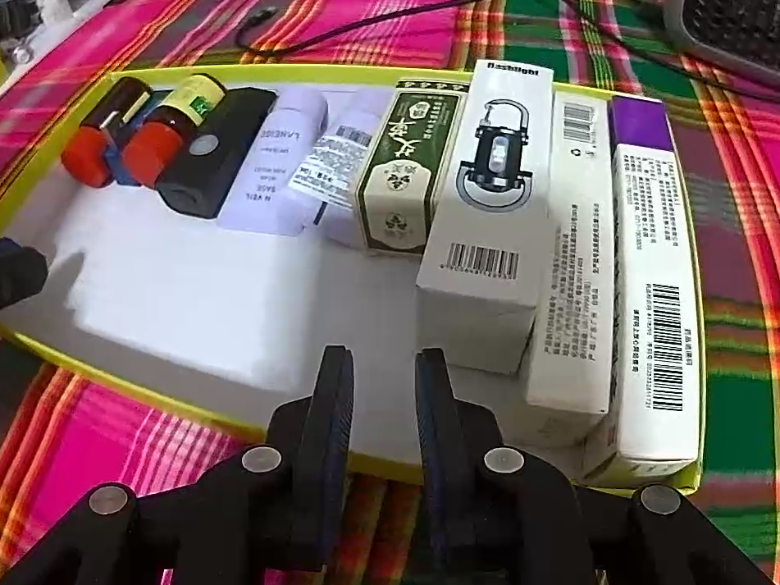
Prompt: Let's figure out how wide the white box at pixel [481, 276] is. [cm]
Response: 3.1

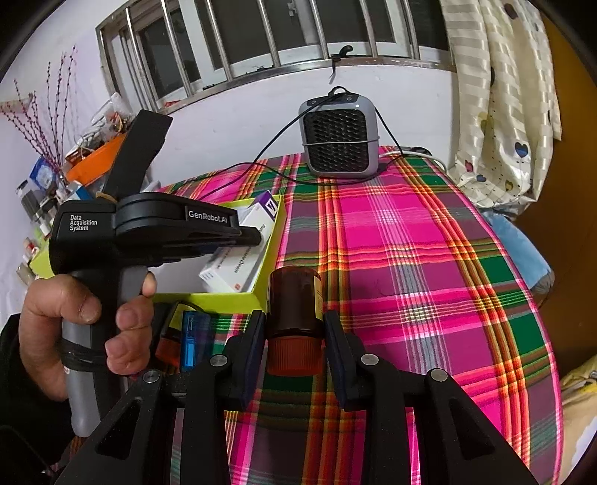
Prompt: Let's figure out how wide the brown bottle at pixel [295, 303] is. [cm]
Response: 2.8

